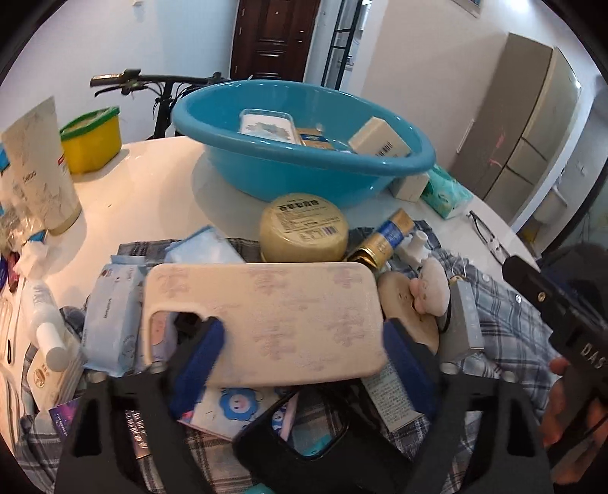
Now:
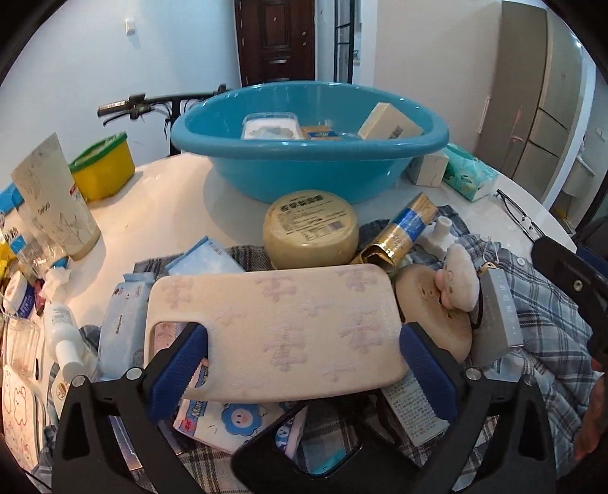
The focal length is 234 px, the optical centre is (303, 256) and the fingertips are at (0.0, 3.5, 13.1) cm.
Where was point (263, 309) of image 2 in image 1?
[256, 301]
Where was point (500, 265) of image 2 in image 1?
[467, 279]
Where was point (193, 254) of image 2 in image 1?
[191, 243]
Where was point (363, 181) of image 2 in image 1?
[350, 190]
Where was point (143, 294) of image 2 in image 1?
[135, 278]
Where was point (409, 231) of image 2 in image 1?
[390, 240]
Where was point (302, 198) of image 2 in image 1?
[299, 201]
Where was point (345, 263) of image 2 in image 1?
[334, 261]
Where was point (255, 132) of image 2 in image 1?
[251, 127]
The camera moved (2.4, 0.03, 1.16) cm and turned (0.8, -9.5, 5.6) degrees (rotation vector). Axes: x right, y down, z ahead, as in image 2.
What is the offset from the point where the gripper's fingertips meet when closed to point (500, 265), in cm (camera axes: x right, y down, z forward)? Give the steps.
Same point in image 1: (467, 279)
Lens distortion: too large to triangulate
Depth by eye ≈ 19.0 cm
Right of the camera ≈ 21.8 cm
Down from the camera ≈ 1.0 cm
Offset = (right, down, depth) - fingertips = (21.8, 1.0, 19.0) - (0.0, 3.5, 13.1) = (21.8, -2.5, 5.9) cm
Between the fingers? no
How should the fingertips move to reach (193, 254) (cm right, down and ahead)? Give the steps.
Same point in image 1: (191, 243)
Lens distortion: small
Without the rotation = (191, 243) rotated by (-0.8, 9.5, -5.6) degrees = (235, 255)
Disparity in x = 235 - 193 = 42 px
Pixels from centre = 235 - 303 = -68 px
Depth = (focal length · move right - pixels from centre · move ahead) / disparity = (234 · 2.4 - (-68) · 1.16) / 42 = (561.6 - (-78.88)) / 42 = 640.48 / 42 = 15.2 cm
Right of the camera ≈ -7.7 cm
Down from the camera ≈ -0.1 cm
Offset = (right, down, depth) - fingertips = (-7.7, -0.1, 15.2) - (0.0, 3.5, 13.1) = (-7.7, -3.6, 2.1) cm
Between the fingers? no
